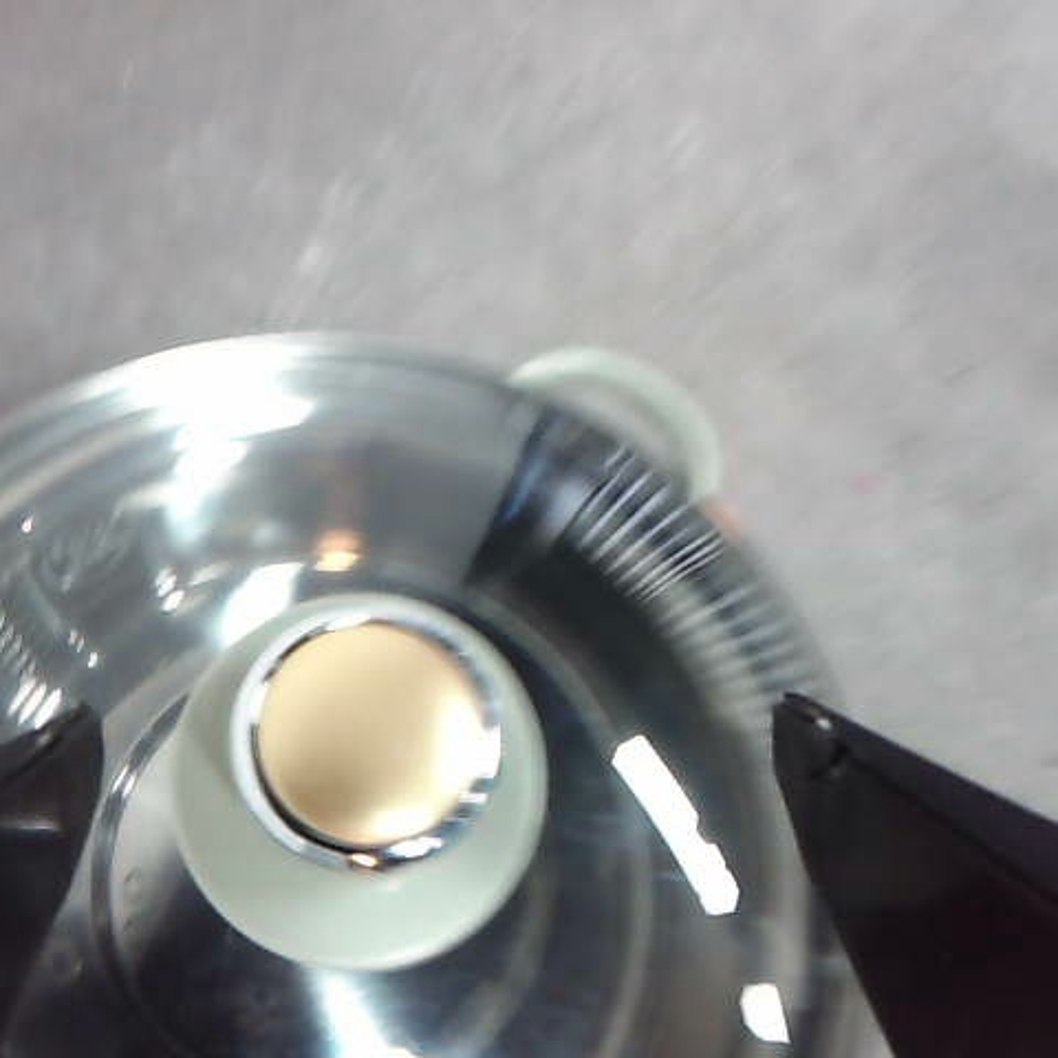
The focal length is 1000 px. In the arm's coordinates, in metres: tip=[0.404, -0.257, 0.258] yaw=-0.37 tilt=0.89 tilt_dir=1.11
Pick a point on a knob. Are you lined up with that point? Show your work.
Knob: at (373, 772)
Going straight down, the gripper lands at: (415, 810)
Gap right in the picture: about -0.007 m
Gap up in the picture: about 0.006 m
Picture right, in the arm's axes = (cos(yaw), sin(yaw)) = (cos(-0.37), sin(-0.37)) = (0.932, -0.362)
Picture up, in the arm's axes = (-sin(yaw), cos(yaw)) = (0.362, 0.932)
Move = gap right * picture right + gap up * picture up = -0.007 * (0.932, -0.362) + 0.006 * (0.362, 0.932) = (-0.004, 0.008) m
Target = tip + move = (0.404, -0.257) + (-0.004, 0.008) = (0.400, -0.249) m
Length of the move = sqrt((-0.004)^2 + 0.008^2) = 0.009 m
Lined up (within 0.02 m)? 0.009 < 0.02, so yes
